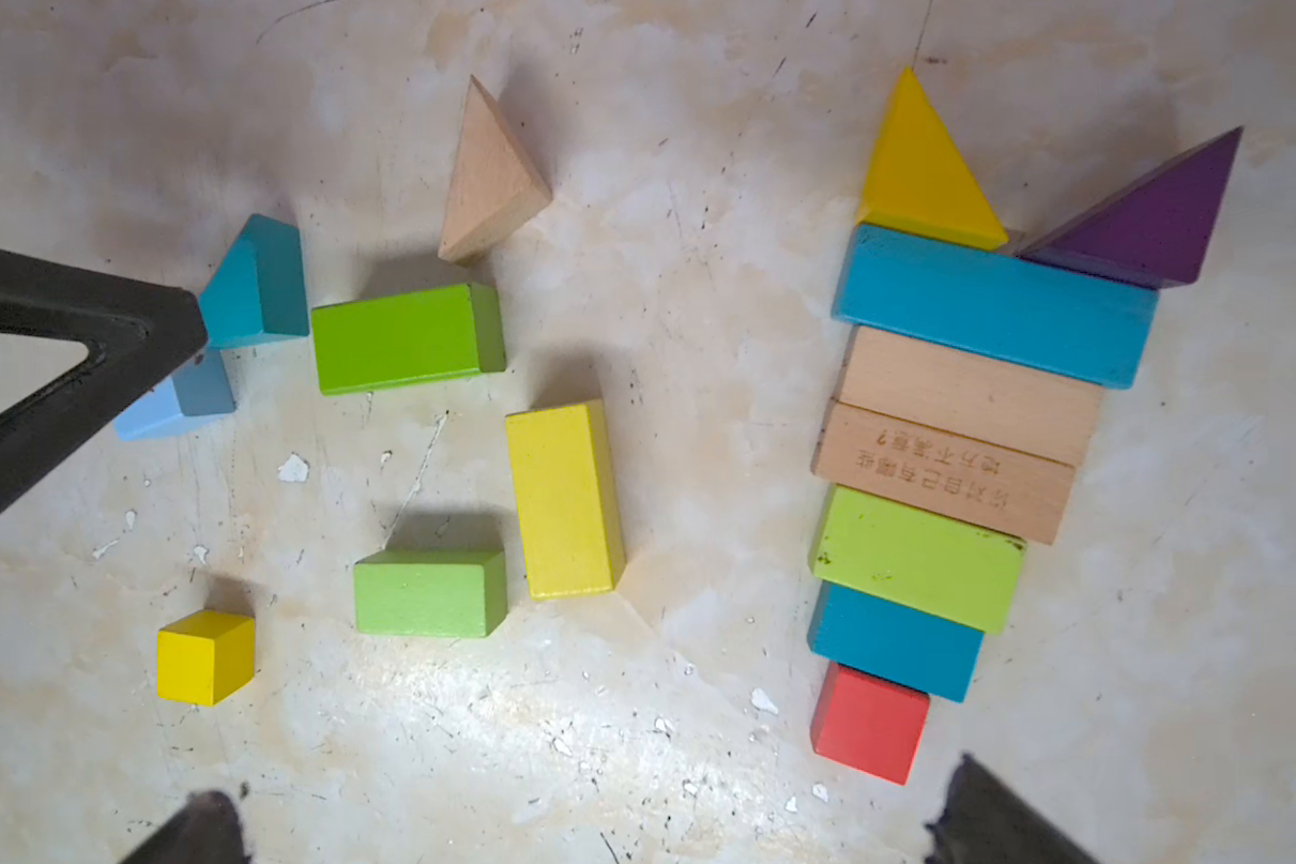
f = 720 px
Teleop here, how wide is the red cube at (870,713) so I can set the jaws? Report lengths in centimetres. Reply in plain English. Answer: In reality, the red cube at (870,713) is 3.4 centimetres wide.
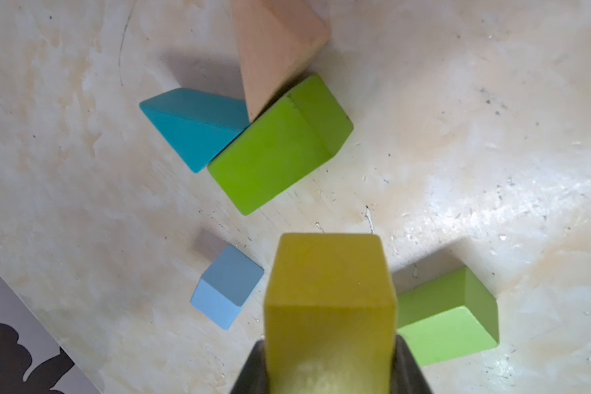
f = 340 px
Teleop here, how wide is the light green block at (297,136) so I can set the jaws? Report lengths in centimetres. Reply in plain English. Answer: In reality, the light green block at (297,136) is 2.9 centimetres wide.
